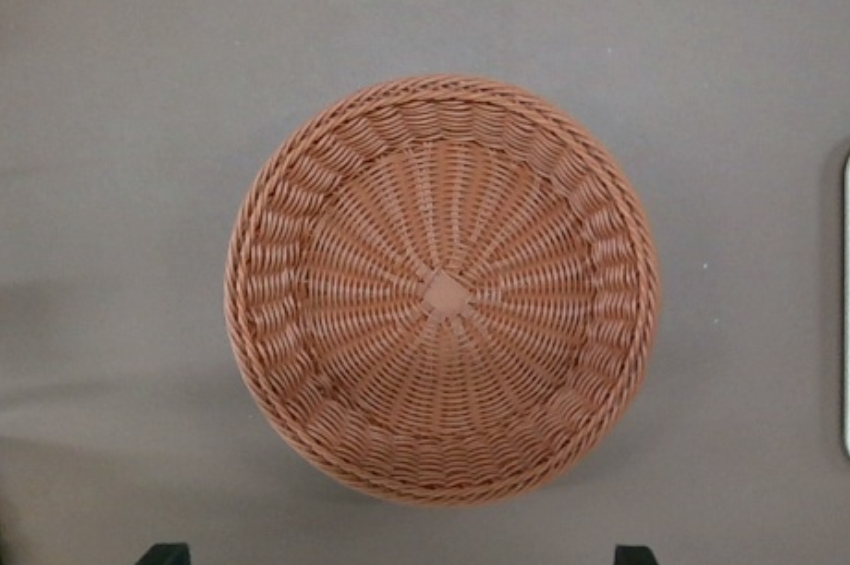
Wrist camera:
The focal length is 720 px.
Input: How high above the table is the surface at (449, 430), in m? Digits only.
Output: 0.016
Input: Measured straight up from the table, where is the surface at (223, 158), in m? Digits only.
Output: 0.000
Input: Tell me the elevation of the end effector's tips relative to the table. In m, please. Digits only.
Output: 0.383
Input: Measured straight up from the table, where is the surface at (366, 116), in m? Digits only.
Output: 0.047
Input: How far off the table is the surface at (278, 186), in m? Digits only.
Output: 0.051
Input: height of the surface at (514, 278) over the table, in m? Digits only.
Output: 0.017
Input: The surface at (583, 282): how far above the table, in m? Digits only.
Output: 0.015
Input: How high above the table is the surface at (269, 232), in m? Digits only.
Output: 0.041
